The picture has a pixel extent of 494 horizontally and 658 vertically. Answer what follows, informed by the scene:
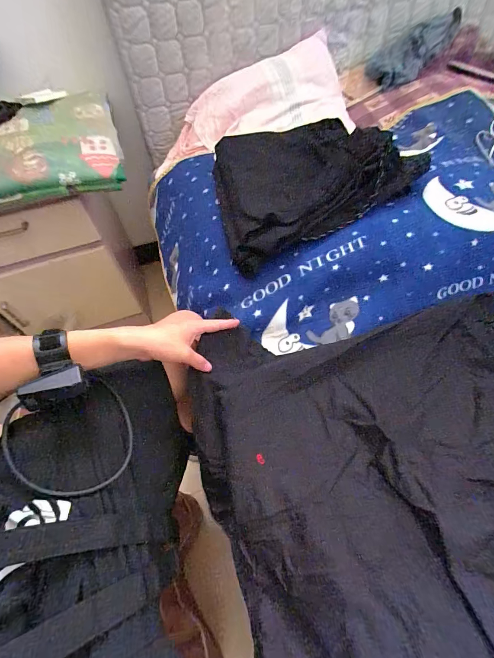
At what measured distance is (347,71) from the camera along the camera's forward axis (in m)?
1.059

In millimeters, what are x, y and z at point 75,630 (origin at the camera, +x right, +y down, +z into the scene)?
(-160, 282, 295)

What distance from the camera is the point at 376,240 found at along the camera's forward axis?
56.8 centimetres

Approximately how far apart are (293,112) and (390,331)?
721 mm

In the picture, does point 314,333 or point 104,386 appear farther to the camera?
point 314,333

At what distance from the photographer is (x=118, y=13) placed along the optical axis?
2.832ft

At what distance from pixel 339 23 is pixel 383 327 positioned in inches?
41.89

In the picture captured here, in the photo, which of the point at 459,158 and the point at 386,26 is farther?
the point at 386,26

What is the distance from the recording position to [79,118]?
2.737 feet

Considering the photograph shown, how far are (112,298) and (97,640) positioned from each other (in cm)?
98.7

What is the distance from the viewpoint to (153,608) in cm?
34.0

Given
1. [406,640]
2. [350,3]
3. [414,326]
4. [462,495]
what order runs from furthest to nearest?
[350,3] → [414,326] → [462,495] → [406,640]

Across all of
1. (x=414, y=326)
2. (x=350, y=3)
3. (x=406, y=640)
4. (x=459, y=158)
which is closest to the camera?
(x=406, y=640)

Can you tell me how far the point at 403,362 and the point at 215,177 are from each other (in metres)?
0.576

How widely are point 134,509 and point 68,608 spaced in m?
0.105

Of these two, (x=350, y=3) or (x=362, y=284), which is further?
(x=350, y=3)

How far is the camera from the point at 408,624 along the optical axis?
346 mm

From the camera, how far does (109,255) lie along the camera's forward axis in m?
1.065

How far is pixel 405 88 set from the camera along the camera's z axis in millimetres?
965

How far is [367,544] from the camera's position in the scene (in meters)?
0.385

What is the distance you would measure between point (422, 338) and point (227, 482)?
403 millimetres

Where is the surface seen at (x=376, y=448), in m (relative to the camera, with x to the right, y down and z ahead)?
(0.184, 0.170, 0.450)

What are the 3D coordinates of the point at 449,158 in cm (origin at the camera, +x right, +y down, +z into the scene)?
(44.0, -37.1, 68.8)
